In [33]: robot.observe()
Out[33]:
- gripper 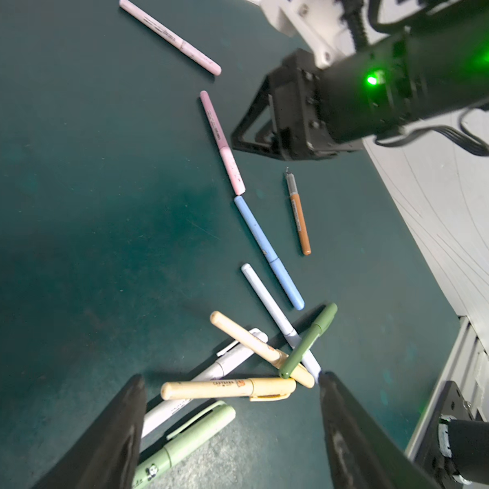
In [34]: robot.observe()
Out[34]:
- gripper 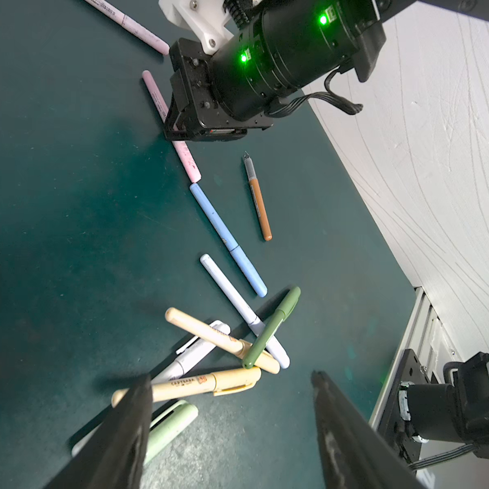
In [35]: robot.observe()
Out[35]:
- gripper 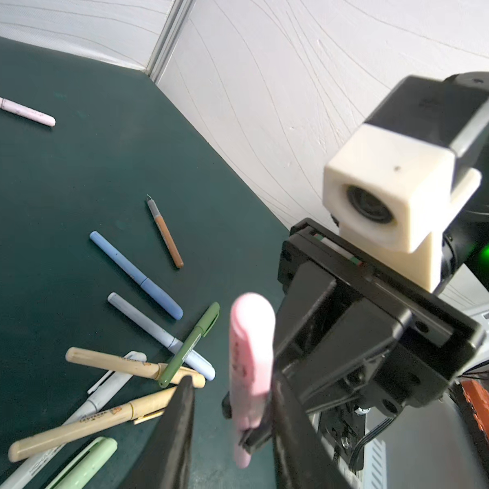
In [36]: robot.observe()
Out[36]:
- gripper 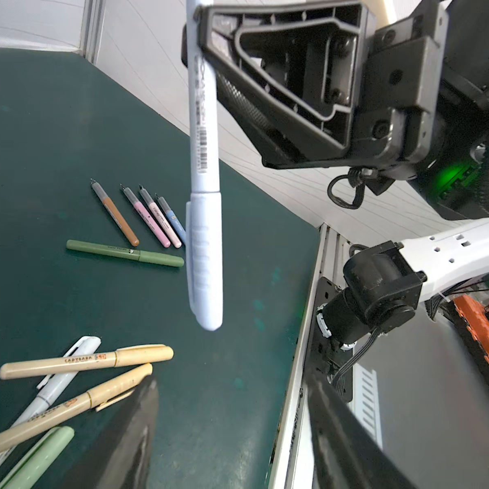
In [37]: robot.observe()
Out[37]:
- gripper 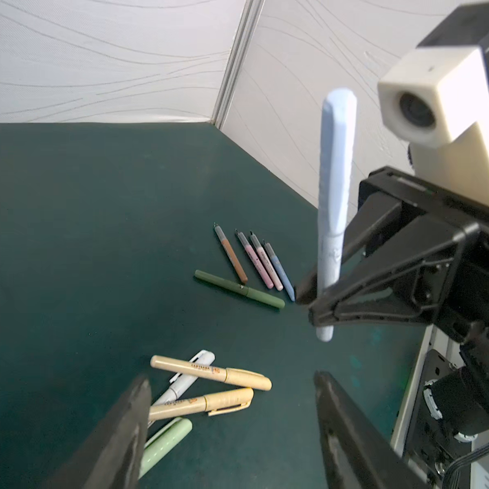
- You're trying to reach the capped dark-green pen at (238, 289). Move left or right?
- Right for the capped dark-green pen at (238, 289).
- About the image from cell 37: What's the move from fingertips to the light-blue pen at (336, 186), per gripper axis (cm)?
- Shift 4.5 cm to the right, 5.3 cm up and 4.7 cm forward.
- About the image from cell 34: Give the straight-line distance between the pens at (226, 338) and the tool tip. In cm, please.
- About 14.4 cm.
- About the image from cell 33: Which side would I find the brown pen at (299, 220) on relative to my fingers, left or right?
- From what I can see, right.
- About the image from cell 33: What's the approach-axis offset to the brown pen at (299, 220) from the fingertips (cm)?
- Around 27.0 cm to go.
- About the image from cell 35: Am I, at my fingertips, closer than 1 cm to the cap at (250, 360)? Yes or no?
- no
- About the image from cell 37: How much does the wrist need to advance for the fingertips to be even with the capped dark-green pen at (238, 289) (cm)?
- About 25.8 cm, forward only.
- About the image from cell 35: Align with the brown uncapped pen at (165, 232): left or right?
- The brown uncapped pen at (165, 232)? left.
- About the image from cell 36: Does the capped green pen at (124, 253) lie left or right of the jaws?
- Left, no doubt.
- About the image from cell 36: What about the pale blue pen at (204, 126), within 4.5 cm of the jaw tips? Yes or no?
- no
